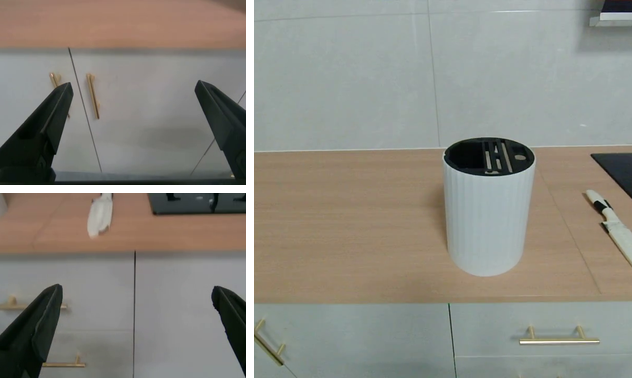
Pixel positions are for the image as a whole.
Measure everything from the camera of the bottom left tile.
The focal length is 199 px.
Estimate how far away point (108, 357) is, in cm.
59.7
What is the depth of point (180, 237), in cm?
30.4
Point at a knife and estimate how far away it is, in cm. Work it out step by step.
Location: (100, 213)
Endpoints: (89, 211), (112, 213)
Apparent size = √((112 − 89)² + (213 − 211)²) = 23 px
Actual size ≈ 4.0 cm
Distance from the camera = focal length × actual size ÷ apparent size = 199 × 4.0 ÷ 23 = 34.6 cm
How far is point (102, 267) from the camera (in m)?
0.34
